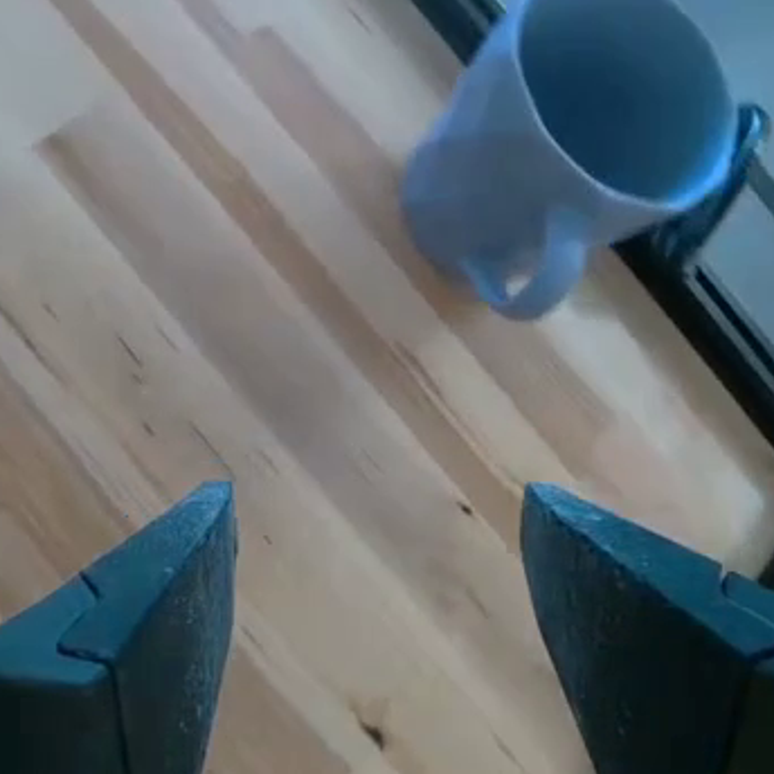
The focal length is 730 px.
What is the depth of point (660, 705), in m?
0.071
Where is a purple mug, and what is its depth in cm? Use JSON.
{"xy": [592, 124], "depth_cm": 28.2}
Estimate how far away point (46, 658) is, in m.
0.059
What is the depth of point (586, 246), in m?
0.233
